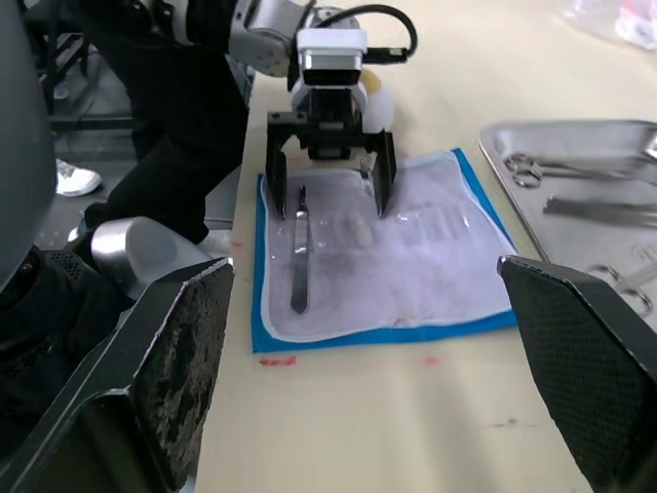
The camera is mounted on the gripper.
Pixel <266, 245> is at a depth of thirty centimetres.
The z-distance from the camera to pixel <391, 141> is thirty-two centimetres.
Pixel <176, 460> has a depth from the camera of six centimetres.
The camera is separated from pixel <602, 226> by thirty-two centimetres.
Pixel <506, 171> appears at a camera distance of thirty-six centimetres.
Straight-line distance, pixel <506, 171> to pixel <176, 460>: thirty-six centimetres.
